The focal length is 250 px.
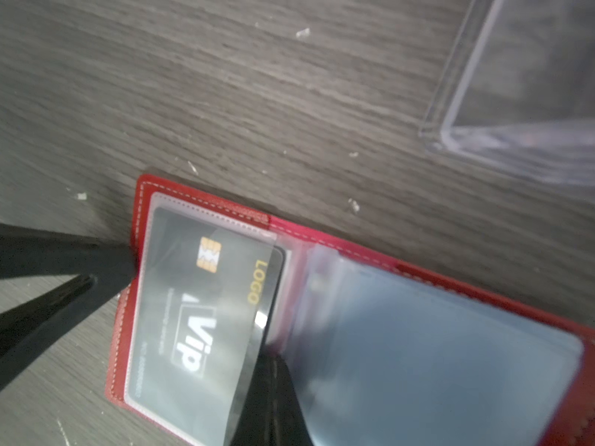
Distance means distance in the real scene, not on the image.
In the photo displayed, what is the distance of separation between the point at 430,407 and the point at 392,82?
96 mm

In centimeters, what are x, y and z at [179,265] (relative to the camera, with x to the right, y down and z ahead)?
(-4.8, 1.6, 9.6)

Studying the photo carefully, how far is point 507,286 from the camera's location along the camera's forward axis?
7.9 cm

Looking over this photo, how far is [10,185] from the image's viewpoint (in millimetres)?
113

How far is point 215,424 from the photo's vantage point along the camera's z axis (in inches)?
3.93

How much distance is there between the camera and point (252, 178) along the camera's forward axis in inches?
3.48

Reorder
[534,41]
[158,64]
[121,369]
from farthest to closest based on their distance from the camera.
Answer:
[121,369] > [158,64] > [534,41]

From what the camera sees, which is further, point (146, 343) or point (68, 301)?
point (146, 343)

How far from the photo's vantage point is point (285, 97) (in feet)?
0.270

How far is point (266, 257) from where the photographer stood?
0.089m

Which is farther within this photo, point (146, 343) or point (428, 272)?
point (146, 343)

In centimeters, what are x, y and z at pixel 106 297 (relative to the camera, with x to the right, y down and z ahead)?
(-7.7, 2.8, 9.3)

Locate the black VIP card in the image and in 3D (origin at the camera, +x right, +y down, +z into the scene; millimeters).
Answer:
(202, 309), at (-38, 32, 95)

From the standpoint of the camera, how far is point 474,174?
0.250 feet

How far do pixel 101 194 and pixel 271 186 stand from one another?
3.09 inches

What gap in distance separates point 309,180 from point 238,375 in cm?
7.4

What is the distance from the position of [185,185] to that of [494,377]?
0.118 metres

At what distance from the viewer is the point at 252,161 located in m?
0.088
